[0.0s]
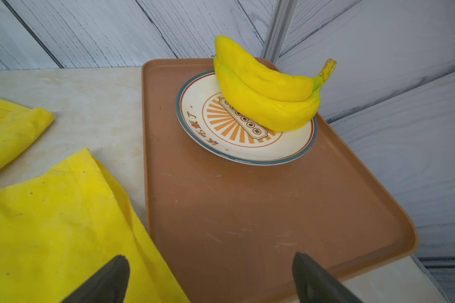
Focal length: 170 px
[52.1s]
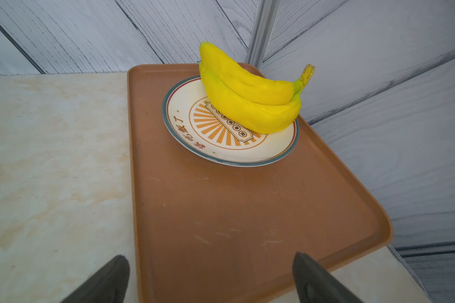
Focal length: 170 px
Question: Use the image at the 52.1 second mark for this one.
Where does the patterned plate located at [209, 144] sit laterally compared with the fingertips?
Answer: left 0.010 m

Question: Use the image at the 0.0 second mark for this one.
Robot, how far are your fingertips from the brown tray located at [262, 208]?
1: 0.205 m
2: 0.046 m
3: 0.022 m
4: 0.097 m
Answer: 4

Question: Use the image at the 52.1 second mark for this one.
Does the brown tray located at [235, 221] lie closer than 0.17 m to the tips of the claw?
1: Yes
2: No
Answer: 1

